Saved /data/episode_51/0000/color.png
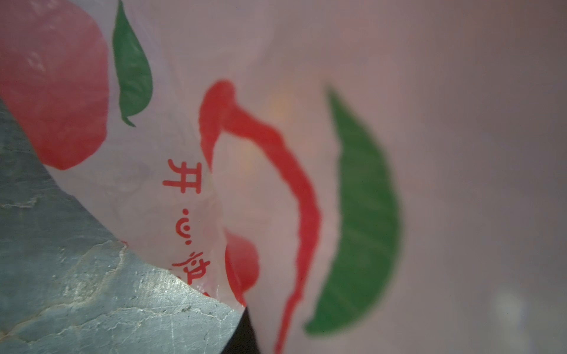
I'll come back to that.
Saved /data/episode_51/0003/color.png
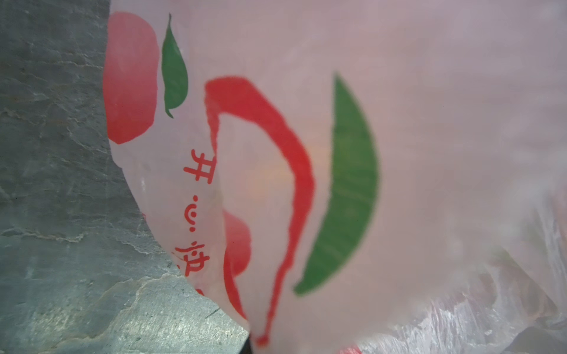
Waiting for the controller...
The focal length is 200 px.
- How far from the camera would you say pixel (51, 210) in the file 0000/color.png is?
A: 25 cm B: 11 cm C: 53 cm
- B
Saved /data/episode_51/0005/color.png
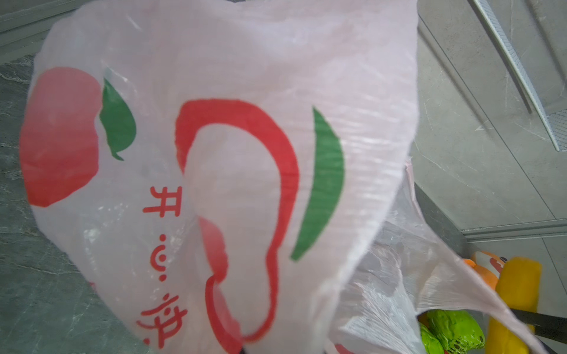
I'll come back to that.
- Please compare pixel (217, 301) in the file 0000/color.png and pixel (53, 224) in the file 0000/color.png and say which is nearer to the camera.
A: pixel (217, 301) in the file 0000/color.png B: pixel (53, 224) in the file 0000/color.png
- B
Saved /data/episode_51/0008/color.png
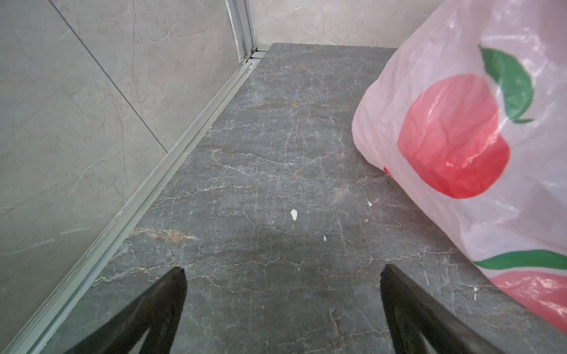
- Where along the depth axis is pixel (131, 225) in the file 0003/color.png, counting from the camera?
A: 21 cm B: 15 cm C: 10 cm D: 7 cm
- B
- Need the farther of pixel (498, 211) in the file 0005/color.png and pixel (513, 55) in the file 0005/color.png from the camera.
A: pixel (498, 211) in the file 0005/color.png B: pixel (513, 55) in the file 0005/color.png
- A
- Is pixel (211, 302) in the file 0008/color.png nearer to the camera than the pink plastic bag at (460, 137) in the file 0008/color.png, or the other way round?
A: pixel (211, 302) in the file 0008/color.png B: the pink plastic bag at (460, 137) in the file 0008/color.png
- B
